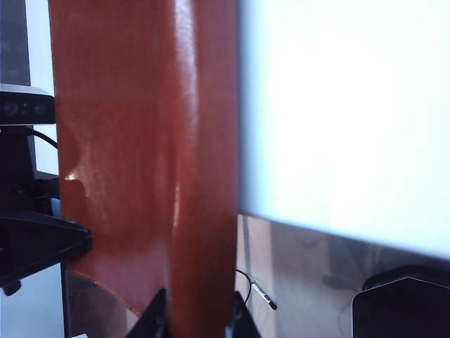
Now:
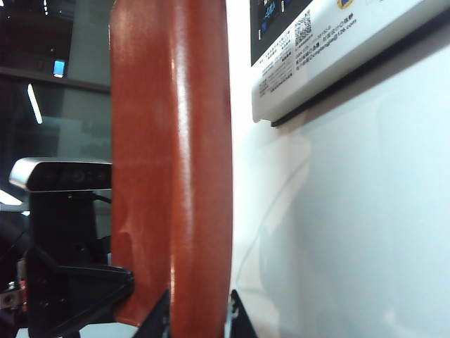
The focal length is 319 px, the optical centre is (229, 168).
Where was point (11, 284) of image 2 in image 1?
out of view
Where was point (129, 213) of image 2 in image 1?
moved
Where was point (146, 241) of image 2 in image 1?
moved
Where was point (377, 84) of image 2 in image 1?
out of view
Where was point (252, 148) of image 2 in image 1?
out of view
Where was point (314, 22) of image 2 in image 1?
out of view
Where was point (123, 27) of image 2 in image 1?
out of view
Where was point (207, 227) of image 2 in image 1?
moved
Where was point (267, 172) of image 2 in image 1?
out of view
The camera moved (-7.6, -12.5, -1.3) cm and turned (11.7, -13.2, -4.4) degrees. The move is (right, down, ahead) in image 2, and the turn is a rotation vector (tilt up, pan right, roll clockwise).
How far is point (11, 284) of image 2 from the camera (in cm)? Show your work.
Same point in image 1: out of view, so can't triangulate
Estimated depth ≈ 20.2 cm
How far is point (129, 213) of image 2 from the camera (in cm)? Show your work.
Same point in image 1: it moved, so can't triangulate
Estimated depth ≈ 17.1 cm
